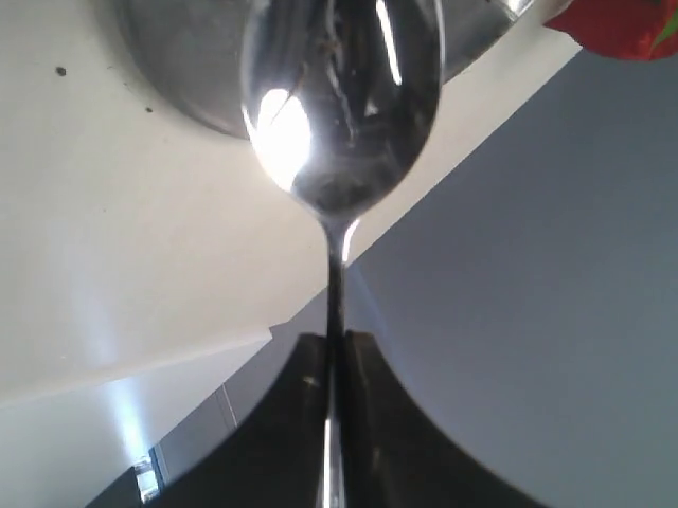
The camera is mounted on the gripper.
How far is the point at [344, 144] to the shiny silver metal spoon @ [339, 106]?
0.8 cm
Estimate how far from the lens the shiny silver metal spoon @ [339, 106] is.
11.0 cm
what is distance between the point at [368, 294] and the point at [303, 382]
93.0 cm
Are the camera and the point at [248, 340] separated by more than 40 cm? Reply YES or NO.
YES
Distance of the point at [344, 144] from the lens?
11.2 cm
